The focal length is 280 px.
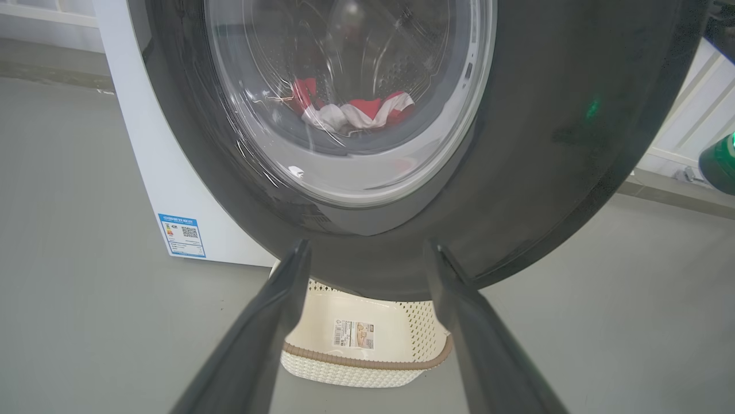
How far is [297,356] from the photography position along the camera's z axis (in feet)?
1.196

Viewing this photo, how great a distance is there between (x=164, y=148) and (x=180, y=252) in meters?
0.244

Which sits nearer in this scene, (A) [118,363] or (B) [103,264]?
(A) [118,363]

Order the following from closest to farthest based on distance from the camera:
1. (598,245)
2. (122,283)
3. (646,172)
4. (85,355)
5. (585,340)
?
(85,355) → (122,283) → (585,340) → (598,245) → (646,172)

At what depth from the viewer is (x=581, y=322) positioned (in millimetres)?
714

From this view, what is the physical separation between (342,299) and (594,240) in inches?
40.17

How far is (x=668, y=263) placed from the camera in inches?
40.62

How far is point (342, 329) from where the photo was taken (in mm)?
557

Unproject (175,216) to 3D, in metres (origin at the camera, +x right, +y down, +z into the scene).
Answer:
(-0.353, -0.012, 0.501)

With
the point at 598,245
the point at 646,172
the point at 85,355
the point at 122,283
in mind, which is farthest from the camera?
the point at 646,172

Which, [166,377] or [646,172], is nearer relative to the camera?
[166,377]

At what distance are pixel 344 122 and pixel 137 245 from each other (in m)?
0.536

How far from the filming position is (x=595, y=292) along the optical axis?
2.674 feet

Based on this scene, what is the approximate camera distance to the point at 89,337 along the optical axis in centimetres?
44.6

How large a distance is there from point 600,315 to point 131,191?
1307mm

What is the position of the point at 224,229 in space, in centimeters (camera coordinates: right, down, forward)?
(-27.1, 1.2, 52.4)

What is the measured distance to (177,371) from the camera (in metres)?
0.442

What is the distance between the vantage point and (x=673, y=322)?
2.570 ft

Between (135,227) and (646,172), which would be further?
(646,172)

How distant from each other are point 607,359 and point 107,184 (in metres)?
1.336

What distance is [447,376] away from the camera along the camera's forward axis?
53.5cm

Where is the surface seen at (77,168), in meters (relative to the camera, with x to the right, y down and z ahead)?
(-0.809, -0.152, 0.733)

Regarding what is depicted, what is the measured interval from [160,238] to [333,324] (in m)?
0.442
